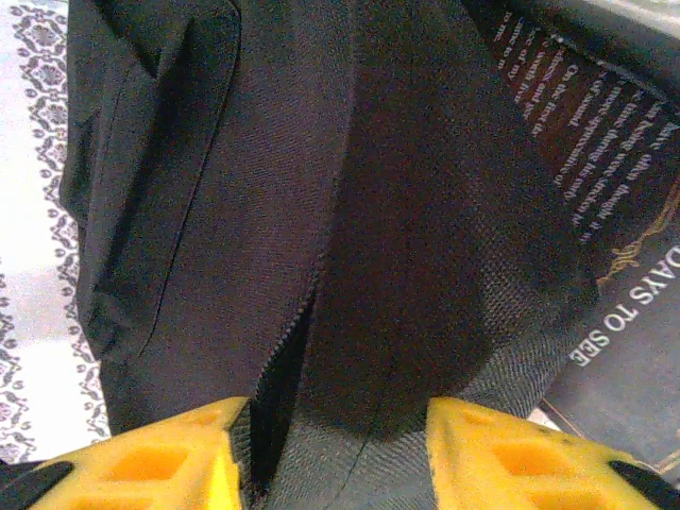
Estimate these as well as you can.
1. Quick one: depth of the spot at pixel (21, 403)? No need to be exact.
It's roughly 59 centimeters from the lens.
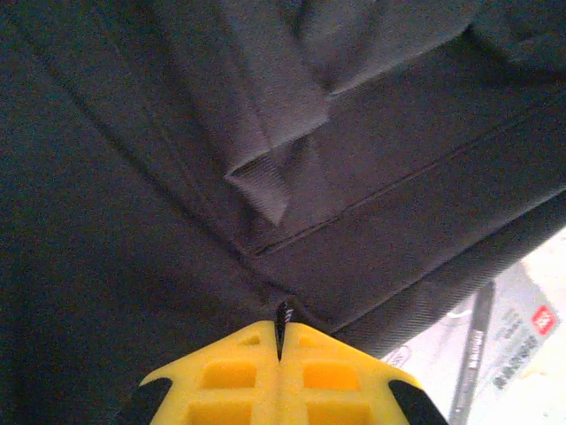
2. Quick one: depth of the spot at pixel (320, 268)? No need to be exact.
It's roughly 14 centimeters from the lens.
